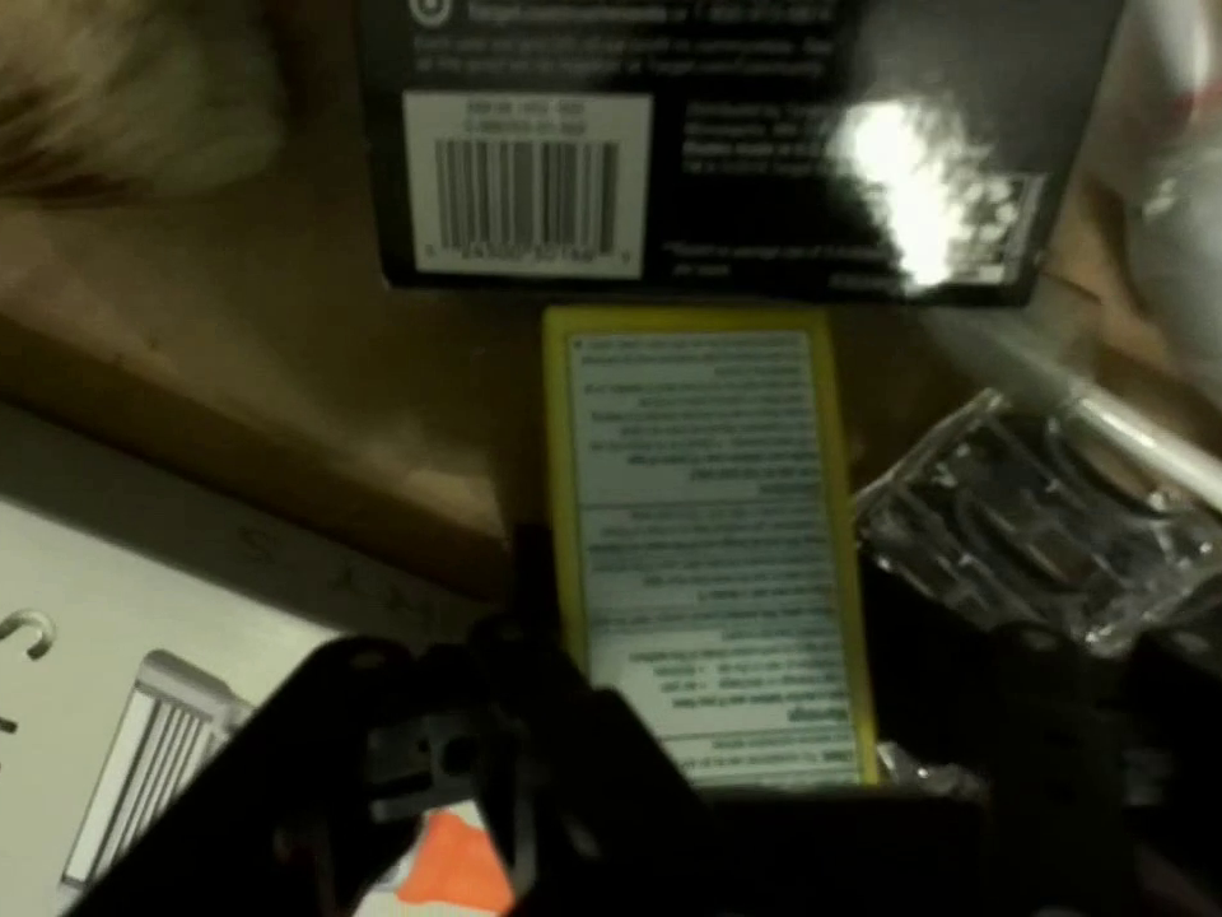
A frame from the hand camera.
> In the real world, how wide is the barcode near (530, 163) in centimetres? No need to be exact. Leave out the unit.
3
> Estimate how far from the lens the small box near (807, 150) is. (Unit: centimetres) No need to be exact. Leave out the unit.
13
